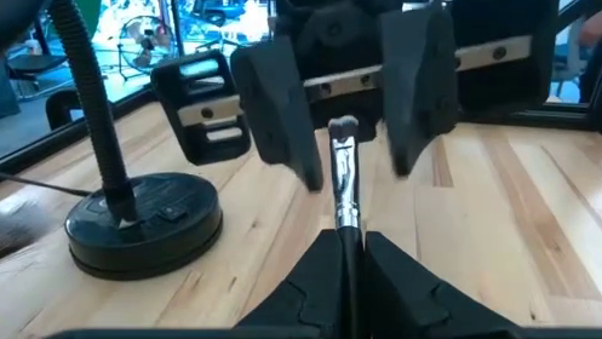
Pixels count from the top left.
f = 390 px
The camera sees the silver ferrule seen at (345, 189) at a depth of 4.4 inches.
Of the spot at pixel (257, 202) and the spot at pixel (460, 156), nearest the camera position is the spot at pixel (257, 202).
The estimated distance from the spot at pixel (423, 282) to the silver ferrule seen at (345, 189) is 1.7 inches.
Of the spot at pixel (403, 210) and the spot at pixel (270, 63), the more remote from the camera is the spot at pixel (403, 210).
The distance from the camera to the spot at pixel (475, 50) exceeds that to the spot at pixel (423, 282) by 4.2 inches.
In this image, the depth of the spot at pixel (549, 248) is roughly 12.8 inches.
